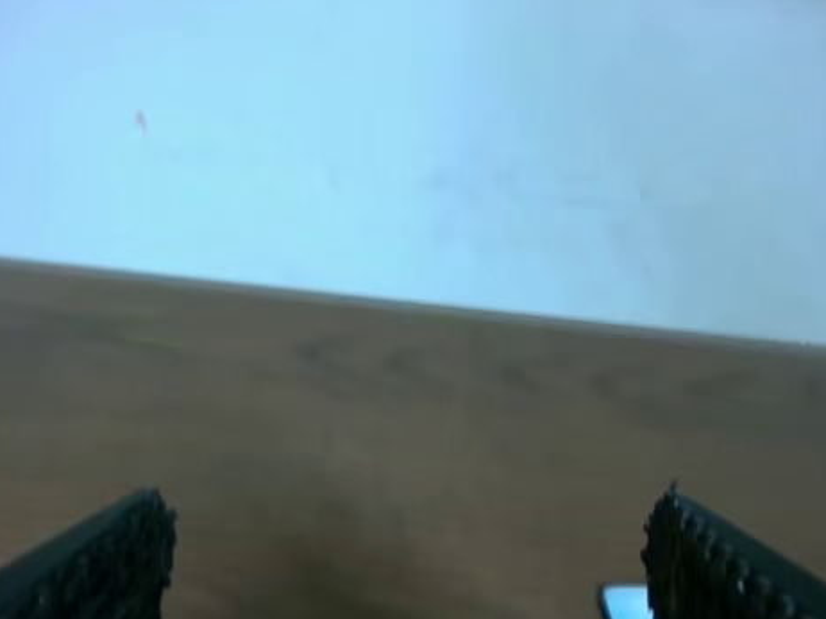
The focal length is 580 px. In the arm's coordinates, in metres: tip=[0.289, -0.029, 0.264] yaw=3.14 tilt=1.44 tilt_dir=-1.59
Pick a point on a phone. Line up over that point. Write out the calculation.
Phone: pixel (623, 600)
Where the gripper would land: below the image
Offset right in the image ≈ 0.178 m
Offset up in the image ≈ 0.151 m
Image right, in the arm's axes = (cos(yaw), sin(yaw)) = (cos(3.14), sin(3.14)) = (-1.000, 0.002)
Image up, in the arm's axes = (-sin(yaw), cos(yaw)) = (-0.002, -1.000)
Move = offset right × image right + offset up × image up = 0.178 × (-1.000, 0.002) + 0.151 × (-0.002, -1.000) = (-0.178, -0.151) m
Goal = tip + move = (0.289, -0.029) + (-0.178, -0.151) = (0.111, -0.180) m
Length of the move = √((-0.178)² + (-0.151)²) = 0.233 m
Lined up to begin with (within 0.02 m)? 0.233 ≥ 0.02, so no
